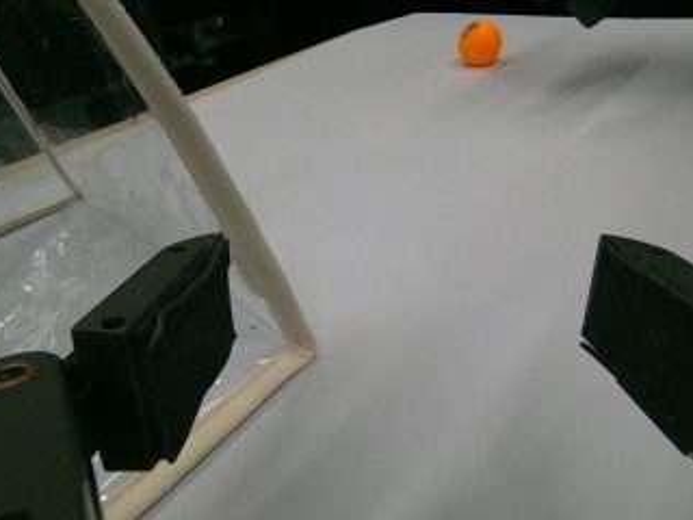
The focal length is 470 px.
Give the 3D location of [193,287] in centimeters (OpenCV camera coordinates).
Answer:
(-2.7, 0.5, 8.6)

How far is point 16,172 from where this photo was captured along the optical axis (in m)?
0.398

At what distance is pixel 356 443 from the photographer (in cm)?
15.7

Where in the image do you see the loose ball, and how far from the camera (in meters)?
(479,42), 0.422 meters

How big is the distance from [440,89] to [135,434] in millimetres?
399

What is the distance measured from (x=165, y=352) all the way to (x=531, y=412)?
12.6 centimetres

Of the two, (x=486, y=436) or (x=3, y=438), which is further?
(x=486, y=436)

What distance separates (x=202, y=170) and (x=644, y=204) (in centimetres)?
22.0

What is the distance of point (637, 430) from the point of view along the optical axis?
0.472 feet

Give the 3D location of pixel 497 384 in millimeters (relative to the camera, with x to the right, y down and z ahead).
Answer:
(54, 45, 166)

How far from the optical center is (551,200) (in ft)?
0.827

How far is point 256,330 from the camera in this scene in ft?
0.679

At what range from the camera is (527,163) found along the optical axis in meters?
0.287

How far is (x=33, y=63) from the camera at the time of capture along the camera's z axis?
0.261 meters

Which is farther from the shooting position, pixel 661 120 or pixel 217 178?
pixel 661 120

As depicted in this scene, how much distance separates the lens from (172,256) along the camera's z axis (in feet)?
0.309

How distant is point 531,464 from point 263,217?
197 millimetres
